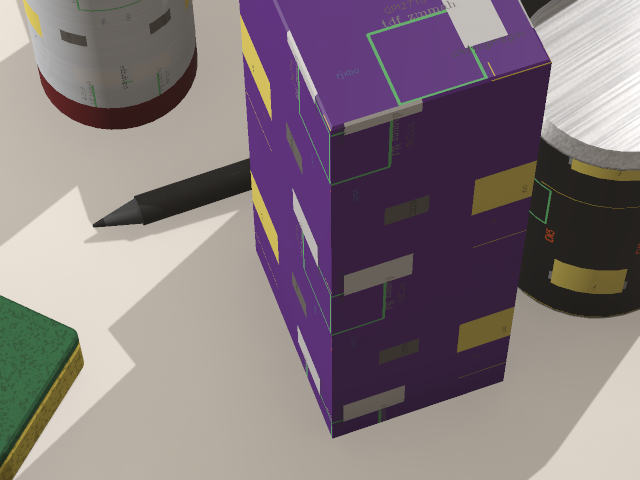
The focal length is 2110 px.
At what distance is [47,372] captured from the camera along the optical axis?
0.73 metres

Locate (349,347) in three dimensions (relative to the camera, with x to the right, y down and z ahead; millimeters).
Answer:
(10, 35, 688)

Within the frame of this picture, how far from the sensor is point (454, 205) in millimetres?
632

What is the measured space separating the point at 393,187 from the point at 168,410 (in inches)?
6.96

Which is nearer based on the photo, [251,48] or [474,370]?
[251,48]

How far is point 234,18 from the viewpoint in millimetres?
837

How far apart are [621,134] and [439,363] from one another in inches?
4.13

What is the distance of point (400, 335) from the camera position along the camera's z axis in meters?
0.69

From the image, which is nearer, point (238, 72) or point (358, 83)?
point (358, 83)

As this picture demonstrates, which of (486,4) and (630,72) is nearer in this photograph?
(486,4)

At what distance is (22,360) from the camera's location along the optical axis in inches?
28.90

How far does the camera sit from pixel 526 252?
745 mm

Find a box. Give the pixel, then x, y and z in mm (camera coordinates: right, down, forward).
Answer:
[393,190], at (21, -14, 611)

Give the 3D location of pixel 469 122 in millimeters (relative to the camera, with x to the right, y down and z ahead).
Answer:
(42, -33, 594)

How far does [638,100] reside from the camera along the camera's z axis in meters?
0.68

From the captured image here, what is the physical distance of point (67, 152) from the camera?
2.643 ft

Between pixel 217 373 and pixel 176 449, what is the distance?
0.108 ft

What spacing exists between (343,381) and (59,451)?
10.9 centimetres
